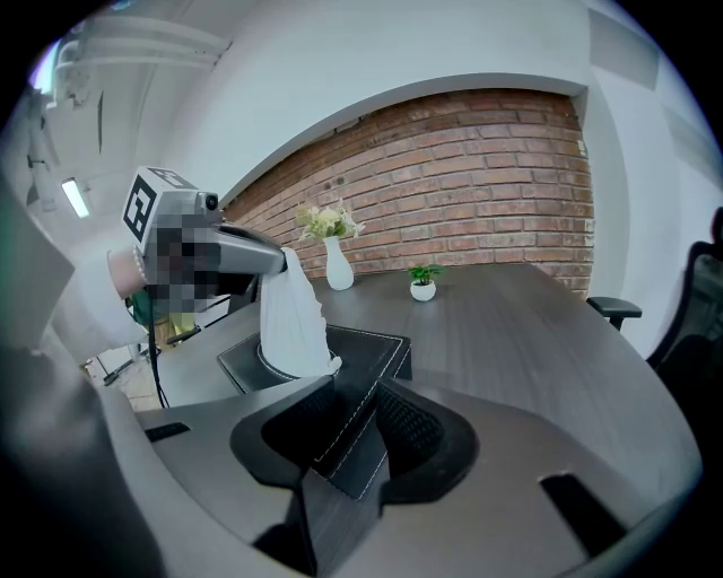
Estimate how far point (x=371, y=257) lies from point (x=419, y=411) in the physical scene. I need it in m. No need to be exact. Tell me briefly. -> Looks like 0.75 meters.
Is it the case that point (x=392, y=305) lies farther from the camera than point (x=369, y=199)? Reply YES or NO. -> NO
What's the range from the camera to point (x=358, y=161) in m? No need to be exact. Tell me briefly. -> About 0.63 meters from the camera.
